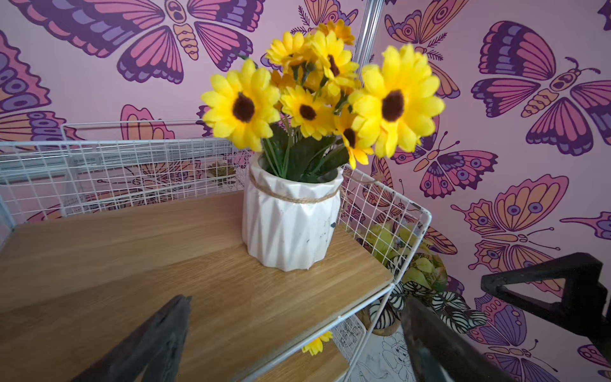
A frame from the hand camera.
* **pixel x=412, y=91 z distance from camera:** 9.2 cm
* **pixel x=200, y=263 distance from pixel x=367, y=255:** 16.1 cm
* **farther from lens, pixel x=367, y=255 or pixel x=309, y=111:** Pixel x=367, y=255
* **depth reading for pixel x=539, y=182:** 42.2 cm
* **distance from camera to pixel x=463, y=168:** 51.0 cm
